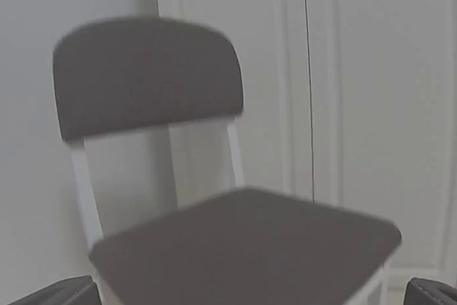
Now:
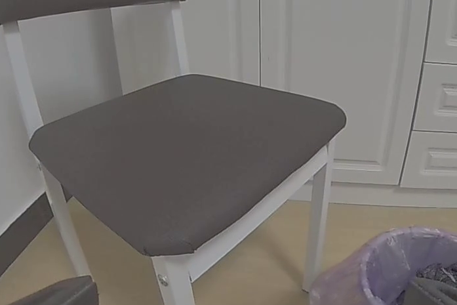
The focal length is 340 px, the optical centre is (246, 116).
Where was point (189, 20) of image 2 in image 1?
[243, 133]
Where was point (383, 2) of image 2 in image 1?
[431, 108]
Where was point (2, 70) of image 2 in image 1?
[64, 173]
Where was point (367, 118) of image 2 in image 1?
[422, 223]
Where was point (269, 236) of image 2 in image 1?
out of view
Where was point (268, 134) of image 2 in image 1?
[323, 258]
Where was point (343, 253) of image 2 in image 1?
out of view
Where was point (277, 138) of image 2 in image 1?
[332, 263]
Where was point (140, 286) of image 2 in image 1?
out of view
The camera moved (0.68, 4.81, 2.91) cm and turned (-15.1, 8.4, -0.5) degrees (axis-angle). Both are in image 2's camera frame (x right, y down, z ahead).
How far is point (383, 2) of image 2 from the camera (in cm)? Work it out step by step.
Match in image 1: (431, 108)
Lens distortion: too large to triangulate
Depth: about 72.4 cm
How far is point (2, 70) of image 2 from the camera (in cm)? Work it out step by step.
Match in image 1: (64, 173)
Lens distortion: too large to triangulate
Depth: about 73.0 cm
